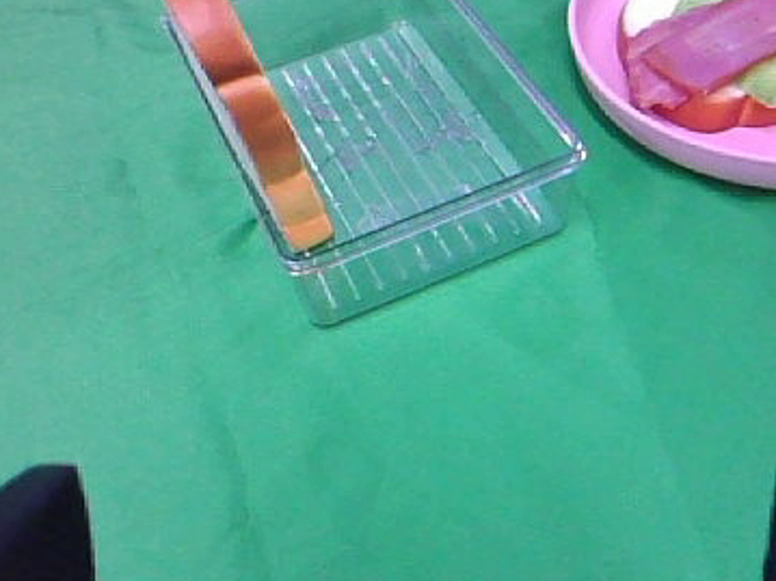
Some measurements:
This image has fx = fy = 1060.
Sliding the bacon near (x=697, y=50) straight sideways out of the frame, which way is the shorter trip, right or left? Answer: right
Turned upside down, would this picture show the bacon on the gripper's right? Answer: no
